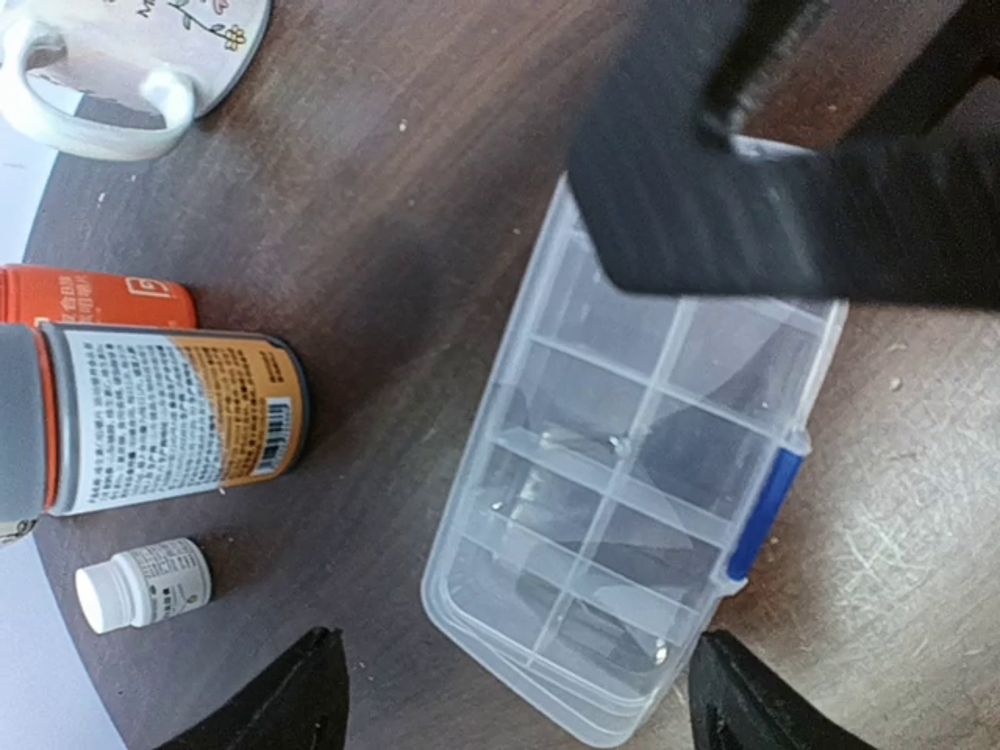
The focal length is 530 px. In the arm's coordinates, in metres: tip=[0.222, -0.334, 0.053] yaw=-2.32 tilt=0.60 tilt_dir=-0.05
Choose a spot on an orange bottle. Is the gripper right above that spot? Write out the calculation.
Orange bottle: pixel (85, 303)
Where the gripper would land: (584, 592)
Error right in the image ≈ -0.172 m
Error up in the image ≈ 0.085 m
Image right, in the arm's axes = (cos(yaw), sin(yaw)) = (cos(-2.32), sin(-2.32)) = (-0.681, -0.732)
Image up, in the arm's axes = (-sin(yaw), cos(yaw)) = (0.732, -0.681)
Move = error right × image right + error up × image up = -0.172 × (-0.681, -0.732) + 0.085 × (0.732, -0.681) = (0.179, 0.068) m
Target = tip + move = (0.222, -0.334) + (0.179, 0.068) = (0.401, -0.266) m
Distance to move = √(0.179² + 0.068²) = 0.191 m
Lined up (within 0.02 m)? 0.191 ≥ 0.02, so no
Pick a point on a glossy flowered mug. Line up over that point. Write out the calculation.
Glossy flowered mug: pixel (167, 58)
Where the gripper would land: (584, 592)
Error right in the image ≈ -0.157 m
Error up in the image ≈ 0.190 m
Image right, in the arm's axes = (cos(yaw), sin(yaw)) = (cos(-2.32), sin(-2.32)) = (-0.681, -0.732)
Image up, in the arm's axes = (-sin(yaw), cos(yaw)) = (0.732, -0.681)
Move = error right × image right + error up × image up = -0.157 × (-0.681, -0.732) + 0.190 × (0.732, -0.681) = (0.246, -0.014) m
Target = tip + move = (0.222, -0.334) + (0.246, -0.014) = (0.468, -0.348) m
Distance to move = √(0.246² + (-0.014)²) = 0.246 m
Already lined up (within 0.02 m)? 0.246 ≥ 0.02, so no
